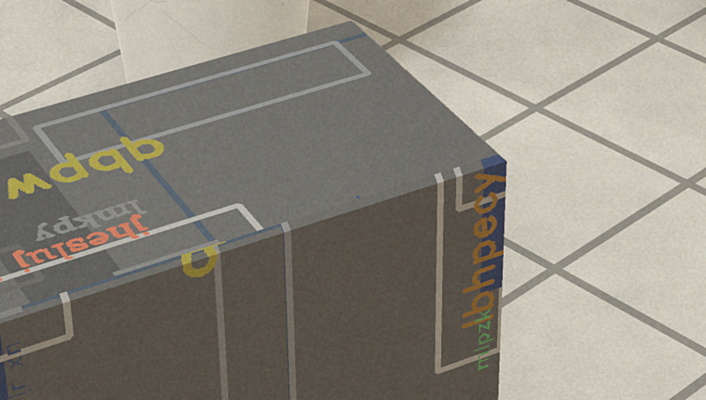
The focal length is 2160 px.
Operator: Is the camera more than 660 millimetres away from the spot at pixel (268, 131)? Reply YES or NO.
Robot: NO
Operator: Is the camera more than 100 millimetres away from the spot at pixel (453, 361)? Reply YES or NO.
Robot: YES
Operator: Is the camera more than 100 millimetres away from the spot at pixel (325, 178)? Reply YES or NO.
Robot: YES
